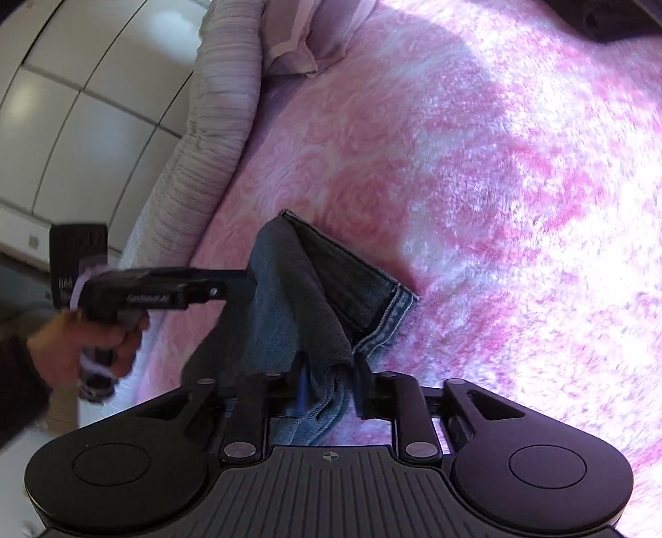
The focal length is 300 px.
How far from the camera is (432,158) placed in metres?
0.227

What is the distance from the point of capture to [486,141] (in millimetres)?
194

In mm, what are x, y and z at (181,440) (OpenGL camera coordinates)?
(-31, -34, -58)

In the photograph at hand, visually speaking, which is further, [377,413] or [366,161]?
[366,161]

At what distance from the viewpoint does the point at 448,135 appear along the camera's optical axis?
0.220 meters

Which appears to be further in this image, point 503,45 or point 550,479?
point 503,45

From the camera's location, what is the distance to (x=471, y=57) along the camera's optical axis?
217 millimetres

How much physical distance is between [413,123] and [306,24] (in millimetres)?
276

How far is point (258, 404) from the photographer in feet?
0.255

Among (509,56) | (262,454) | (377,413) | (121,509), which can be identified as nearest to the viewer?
(121,509)

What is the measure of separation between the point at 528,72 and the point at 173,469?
317 mm

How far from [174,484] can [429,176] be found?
0.246 meters

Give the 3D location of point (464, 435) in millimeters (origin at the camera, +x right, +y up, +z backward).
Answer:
(35, -37, -65)

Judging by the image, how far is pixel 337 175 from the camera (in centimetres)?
30.8

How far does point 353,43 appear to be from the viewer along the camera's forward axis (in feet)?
1.184

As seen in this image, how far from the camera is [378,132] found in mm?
281

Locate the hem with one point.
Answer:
(393,315)

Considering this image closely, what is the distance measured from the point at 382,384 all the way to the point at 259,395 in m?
0.041
